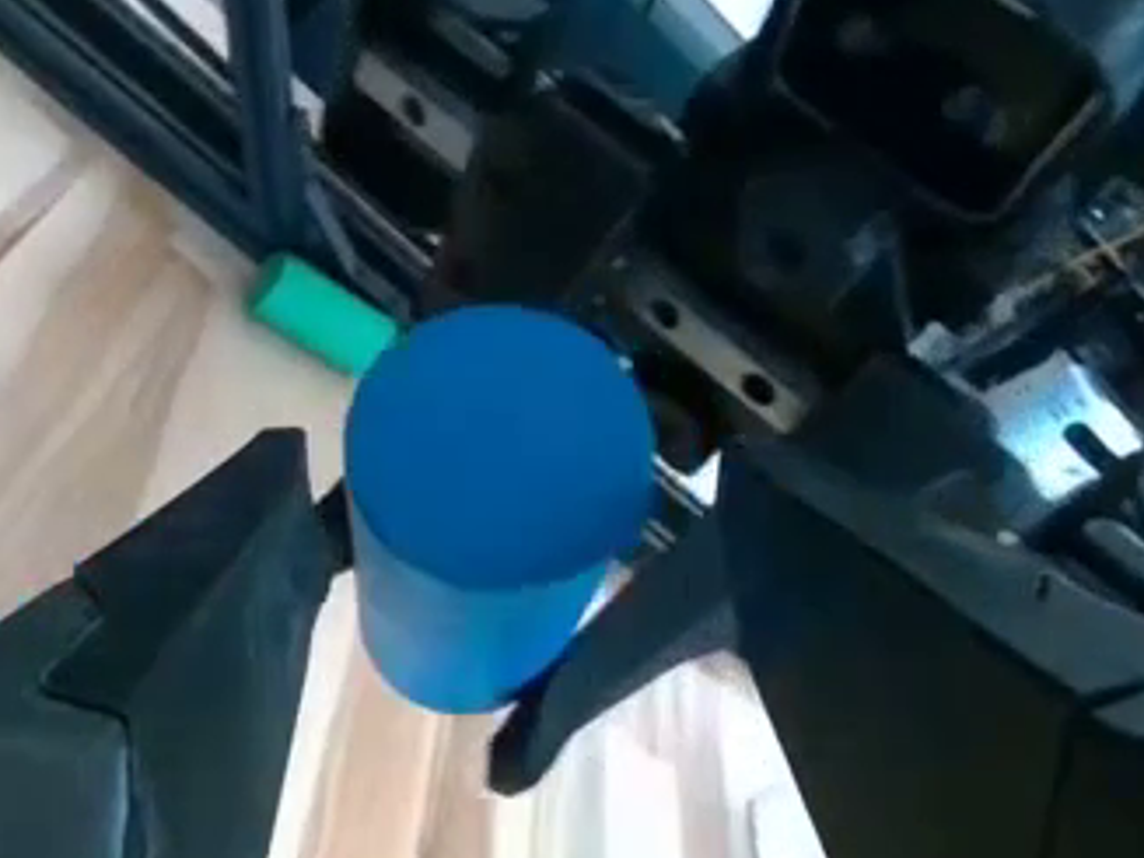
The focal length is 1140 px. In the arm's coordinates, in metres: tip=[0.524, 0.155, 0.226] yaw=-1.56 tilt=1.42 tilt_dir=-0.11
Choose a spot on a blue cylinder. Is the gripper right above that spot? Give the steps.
Blue cylinder: at (495, 502)
Where the gripper would land: (538, 482)
Error right in the picture ~ -0.003 m
Error up in the picture ~ -0.003 m
Picture right, in the arm's axes = (cos(yaw), sin(yaw)) = (cos(-1.56), sin(-1.56)) = (0.011, -1.000)
Picture up, in the arm's axes = (-sin(yaw), cos(yaw)) = (1.000, 0.011)
Move = error right * picture right + error up * picture up = -0.003 * (0.011, -1.000) + (-0.003) * (1.000, 0.011) = (-0.003, 0.003) m
Target = tip + move = (0.524, 0.155) + (-0.003, 0.003) = (0.521, 0.158) m
Length of the move = sqrt((-0.003)**2 + 0.003**2) = 0.004 m
Lined up (within 0.02 m)? 0.004 < 0.02, so yes
